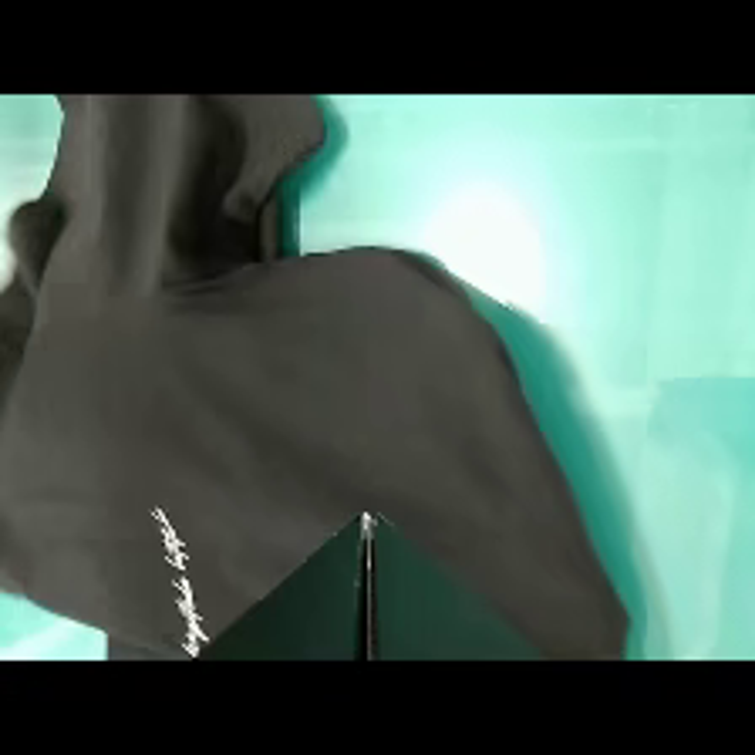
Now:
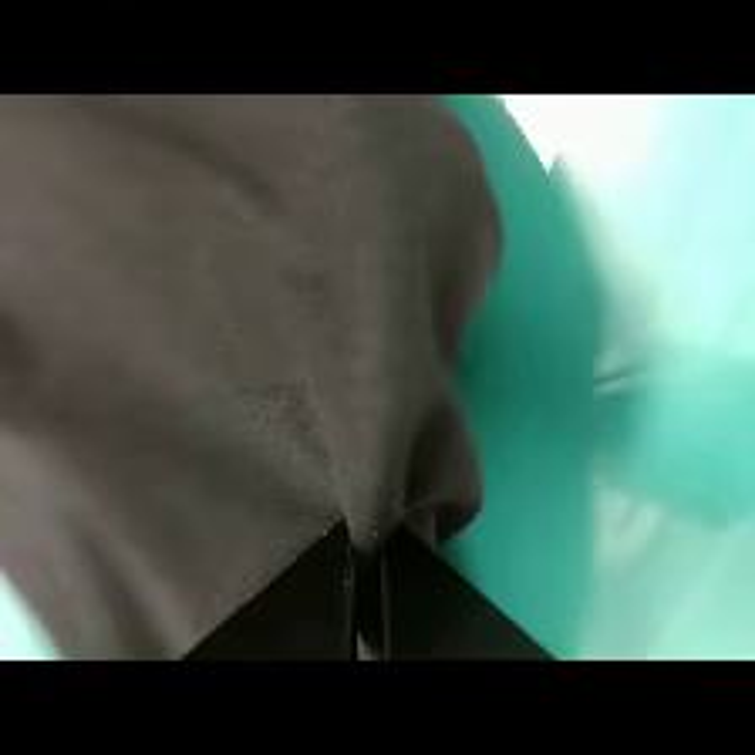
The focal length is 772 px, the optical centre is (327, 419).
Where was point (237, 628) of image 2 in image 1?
on the gripper
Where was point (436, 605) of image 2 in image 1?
on the gripper
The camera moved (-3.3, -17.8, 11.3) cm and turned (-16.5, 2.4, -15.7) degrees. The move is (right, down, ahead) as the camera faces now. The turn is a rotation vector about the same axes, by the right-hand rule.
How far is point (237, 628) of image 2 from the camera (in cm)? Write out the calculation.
Same point in image 1: it moves with the camera, so can't triangulate
Estimated depth ≈ 13.6 cm
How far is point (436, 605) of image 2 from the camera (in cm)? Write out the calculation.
Same point in image 1: it moves with the camera, so can't triangulate
Estimated depth ≈ 14.1 cm
